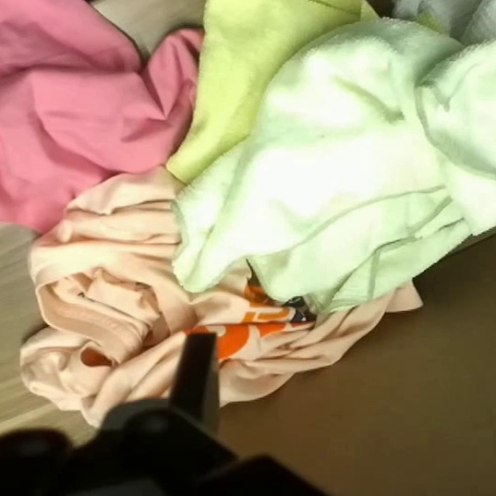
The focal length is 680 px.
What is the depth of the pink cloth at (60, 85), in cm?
47.0
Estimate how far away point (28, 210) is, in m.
0.50
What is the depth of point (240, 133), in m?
0.47
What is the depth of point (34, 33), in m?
0.44
